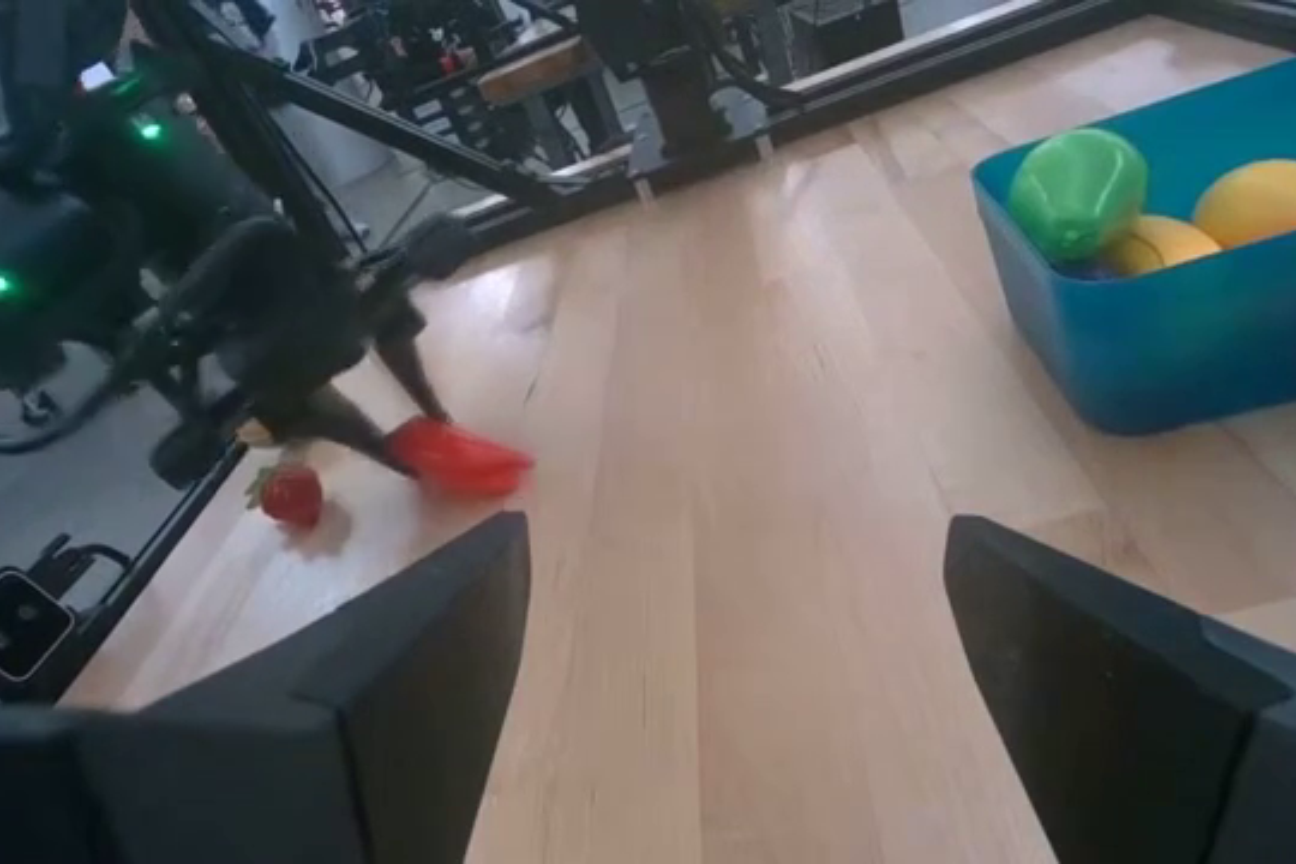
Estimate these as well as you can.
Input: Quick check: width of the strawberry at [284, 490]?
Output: About 0.038 m
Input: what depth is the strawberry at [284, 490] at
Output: About 0.421 m
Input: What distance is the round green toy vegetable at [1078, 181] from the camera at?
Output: About 0.290 m
